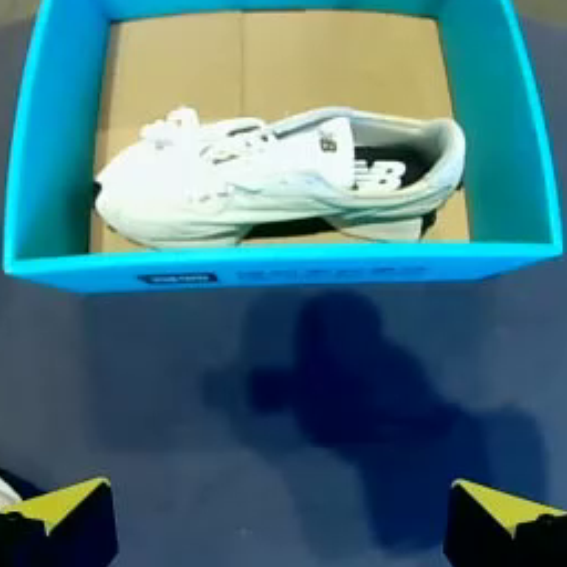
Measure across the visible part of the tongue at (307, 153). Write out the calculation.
Real size ≈ 5.1 cm
Edge pixels: (277, 153), (353, 153)
Size in the image = 353 - 277 = 76 px
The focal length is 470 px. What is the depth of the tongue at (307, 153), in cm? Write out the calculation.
Depth = focal length * real size / size in the image = 470 * 5.1 / 76 = 31.5 cm
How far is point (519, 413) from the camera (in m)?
0.41
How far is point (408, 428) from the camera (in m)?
0.41
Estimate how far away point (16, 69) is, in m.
0.41
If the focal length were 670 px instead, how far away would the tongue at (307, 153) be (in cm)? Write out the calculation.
Depth = focal length * real size / size in the image = 670 * 5.1 / 76 = 45.0 cm
